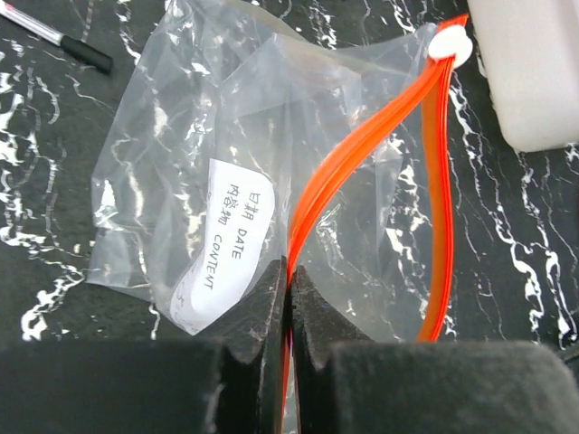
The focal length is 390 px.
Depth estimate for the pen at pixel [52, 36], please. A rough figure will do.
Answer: 320mm
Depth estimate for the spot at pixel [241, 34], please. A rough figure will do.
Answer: 375mm
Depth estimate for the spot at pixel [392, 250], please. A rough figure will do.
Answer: 391mm
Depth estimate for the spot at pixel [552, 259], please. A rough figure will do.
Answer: 447mm
